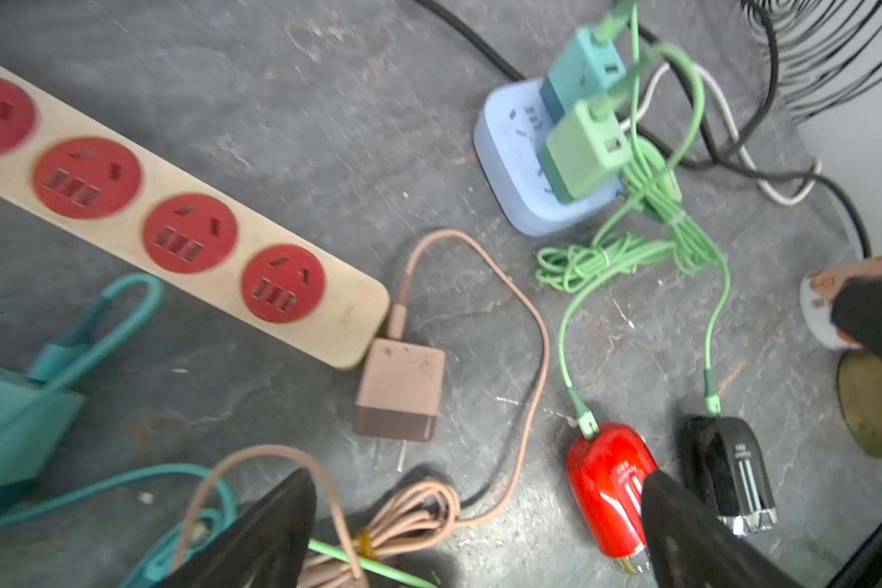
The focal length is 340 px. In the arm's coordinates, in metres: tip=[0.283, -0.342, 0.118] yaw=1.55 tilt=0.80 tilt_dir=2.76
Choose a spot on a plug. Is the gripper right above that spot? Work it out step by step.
Plug: pixel (400, 390)
Spot straight below the gripper: (423, 439)
Gap right in the image ≈ -0.012 m
Gap up in the image ≈ 0.022 m
Image right, in the arm's axes = (cos(yaw), sin(yaw)) = (cos(1.55), sin(1.55)) = (0.021, 1.000)
Image up, in the arm's axes = (-sin(yaw), cos(yaw)) = (-1.000, 0.021)
Move = gap right × image right + gap up × image up = -0.012 × (0.021, 1.000) + 0.022 × (-1.000, 0.021) = (-0.022, -0.012) m
Goal = tip + move = (0.283, -0.342) + (-0.022, -0.012) = (0.261, -0.354) m
Distance to move = √((-0.022)² + (-0.012)²) = 0.025 m
Lined up (within 0.02 m)? 0.025 ≥ 0.02, so no
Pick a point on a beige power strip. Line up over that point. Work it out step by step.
Beige power strip: pixel (102, 188)
Spot straight below the gripper: (423, 439)
Gap right in the image ≈ -0.146 m
Gap up in the image ≈ 0.102 m
Image right, in the arm's axes = (cos(yaw), sin(yaw)) = (cos(1.55), sin(1.55)) = (0.021, 1.000)
Image up, in the arm's axes = (-sin(yaw), cos(yaw)) = (-1.000, 0.021)
Move = gap right × image right + gap up × image up = -0.146 × (0.021, 1.000) + 0.102 × (-1.000, 0.021) = (-0.105, -0.144) m
Goal = tip + move = (0.283, -0.342) + (-0.105, -0.144) = (0.178, -0.486) m
Distance to move = √((-0.105)² + (-0.144)²) = 0.178 m
Lined up already (within 0.02 m)? 0.178 ≥ 0.02, so no
